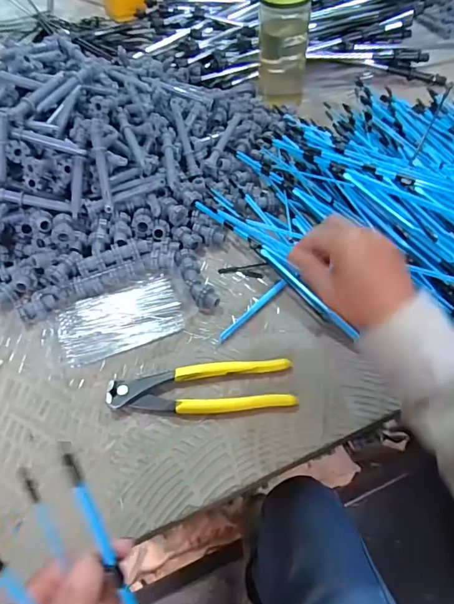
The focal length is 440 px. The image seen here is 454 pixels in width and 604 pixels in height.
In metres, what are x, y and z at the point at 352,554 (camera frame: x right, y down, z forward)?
(0.141, 0.284, 0.499)

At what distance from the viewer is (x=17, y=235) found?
1.654 ft

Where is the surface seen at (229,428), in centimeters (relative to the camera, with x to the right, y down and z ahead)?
(0.2, 11.1, 39.0)

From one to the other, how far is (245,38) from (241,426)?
57.3 centimetres

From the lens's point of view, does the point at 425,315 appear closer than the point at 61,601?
No

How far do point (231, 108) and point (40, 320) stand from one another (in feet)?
1.27

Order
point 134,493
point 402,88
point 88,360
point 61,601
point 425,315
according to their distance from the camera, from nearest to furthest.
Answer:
point 61,601, point 425,315, point 134,493, point 88,360, point 402,88

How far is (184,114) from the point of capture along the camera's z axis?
0.56 meters

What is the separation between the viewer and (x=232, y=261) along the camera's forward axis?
50.4cm

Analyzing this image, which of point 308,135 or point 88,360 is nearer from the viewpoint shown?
point 88,360

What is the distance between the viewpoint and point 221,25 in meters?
0.71

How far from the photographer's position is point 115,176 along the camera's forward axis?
0.51 m

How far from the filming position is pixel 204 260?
500 mm

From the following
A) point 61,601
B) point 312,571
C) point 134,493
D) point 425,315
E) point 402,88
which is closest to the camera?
point 61,601

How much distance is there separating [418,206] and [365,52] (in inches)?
14.03

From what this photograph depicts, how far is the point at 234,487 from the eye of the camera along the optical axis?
361mm

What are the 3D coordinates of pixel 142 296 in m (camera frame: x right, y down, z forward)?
(-0.091, -0.006, 0.480)

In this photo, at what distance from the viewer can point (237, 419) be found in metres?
0.40

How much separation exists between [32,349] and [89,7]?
78.8cm

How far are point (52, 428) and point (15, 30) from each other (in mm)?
775

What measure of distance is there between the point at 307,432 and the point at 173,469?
0.12 meters

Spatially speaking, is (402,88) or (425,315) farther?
(402,88)

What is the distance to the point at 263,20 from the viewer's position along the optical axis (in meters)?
0.59
